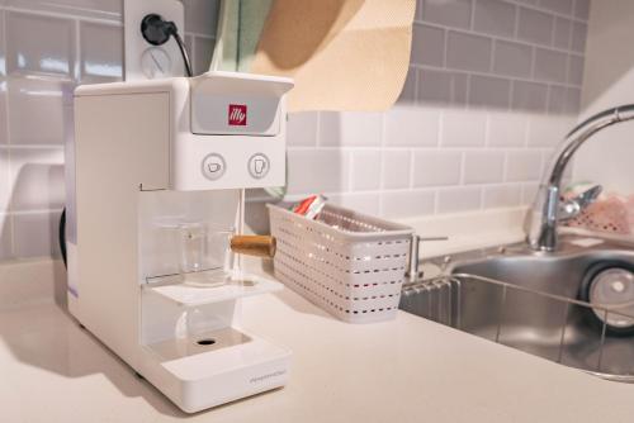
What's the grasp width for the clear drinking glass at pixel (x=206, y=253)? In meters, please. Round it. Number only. 0.05
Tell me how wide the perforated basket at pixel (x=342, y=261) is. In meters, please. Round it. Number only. 0.14
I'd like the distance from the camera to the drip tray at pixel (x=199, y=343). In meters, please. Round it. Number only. 0.77
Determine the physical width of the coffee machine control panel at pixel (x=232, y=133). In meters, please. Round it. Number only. 0.11
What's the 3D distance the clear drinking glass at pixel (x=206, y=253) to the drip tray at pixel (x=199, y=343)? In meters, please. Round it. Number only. 0.08
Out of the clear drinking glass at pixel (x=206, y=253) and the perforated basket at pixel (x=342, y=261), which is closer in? clear drinking glass
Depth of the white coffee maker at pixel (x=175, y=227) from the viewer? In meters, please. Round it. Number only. 0.76
